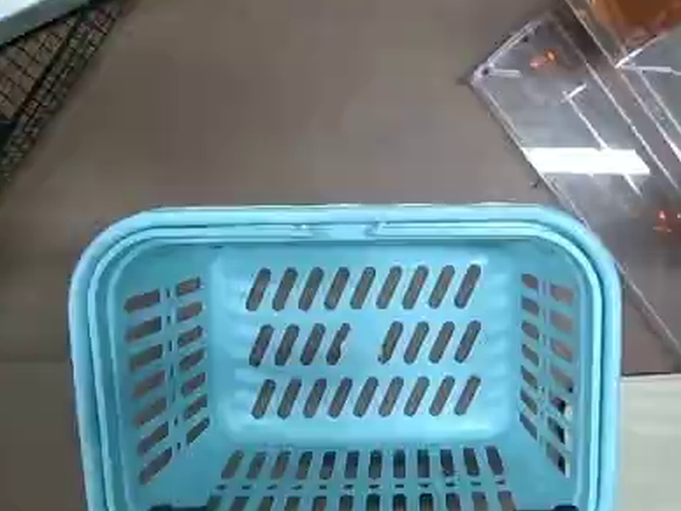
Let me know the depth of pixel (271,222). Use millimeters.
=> Around 393 millimeters.
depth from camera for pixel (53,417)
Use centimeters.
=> Around 60.5 centimeters.
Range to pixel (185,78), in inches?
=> Around 22.5 inches.
